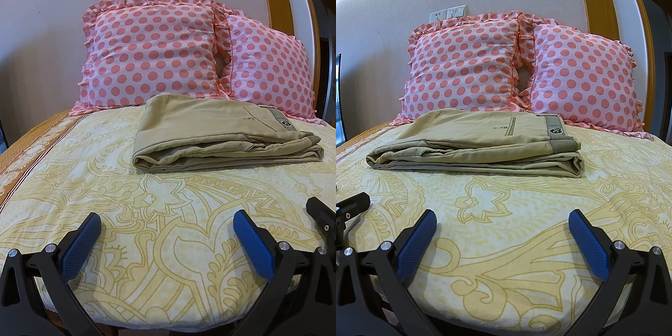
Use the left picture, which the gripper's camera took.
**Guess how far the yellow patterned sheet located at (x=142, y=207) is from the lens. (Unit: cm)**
12.5 cm.

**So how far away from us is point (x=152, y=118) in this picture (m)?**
Looks like 0.243 m.

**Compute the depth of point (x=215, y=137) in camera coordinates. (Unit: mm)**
The depth is 158 mm.

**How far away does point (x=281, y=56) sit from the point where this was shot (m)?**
The depth is 0.335 m.

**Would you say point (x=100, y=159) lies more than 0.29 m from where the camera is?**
no

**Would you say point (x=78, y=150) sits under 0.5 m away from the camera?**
yes

